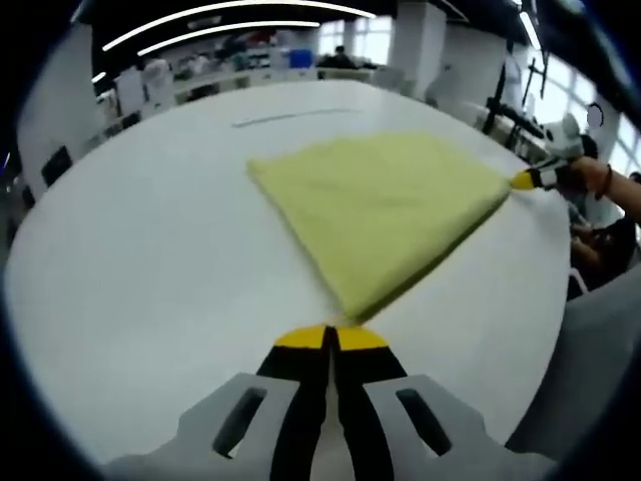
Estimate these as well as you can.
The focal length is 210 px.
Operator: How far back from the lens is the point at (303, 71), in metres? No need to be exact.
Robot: It's about 1.84 m away.
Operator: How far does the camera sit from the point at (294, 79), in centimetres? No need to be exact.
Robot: It's roughly 185 cm from the lens.
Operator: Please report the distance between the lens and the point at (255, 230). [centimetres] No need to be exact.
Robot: Depth: 17 cm.
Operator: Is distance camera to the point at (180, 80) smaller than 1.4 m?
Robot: No
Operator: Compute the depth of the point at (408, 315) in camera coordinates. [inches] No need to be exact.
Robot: Estimated at 5 in.
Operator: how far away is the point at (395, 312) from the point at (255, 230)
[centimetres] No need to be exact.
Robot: Looks like 13 cm.
